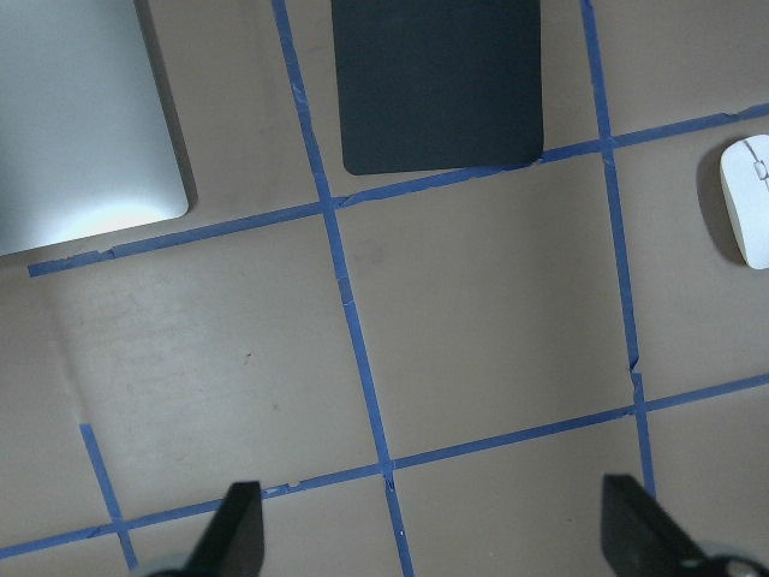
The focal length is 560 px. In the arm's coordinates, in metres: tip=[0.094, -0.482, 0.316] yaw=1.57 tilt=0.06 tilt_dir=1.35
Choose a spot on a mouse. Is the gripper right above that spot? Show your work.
Mouse: pixel (746, 159)
Spot straight below the gripper: (381, 310)
Error right in the picture: about 0.303 m
Error up in the picture: about 0.119 m
Picture right, in the arm's axes = (cos(yaw), sin(yaw)) = (cos(1.57), sin(1.57)) = (0.001, 1.000)
Picture up, in the arm's axes = (-sin(yaw), cos(yaw)) = (-1.000, 0.001)
Move = error right * picture right + error up * picture up = 0.303 * (0.001, 1.000) + 0.119 * (-1.000, 0.001) = (-0.119, 0.303) m
New position = tip + move = (0.094, -0.482) + (-0.119, 0.303) = (-0.025, -0.179) m
Length of the move = sqrt((-0.119)^2 + 0.303^2) = 0.326 m
Lined up (within 0.02 m)? 0.326 >= 0.02, so no
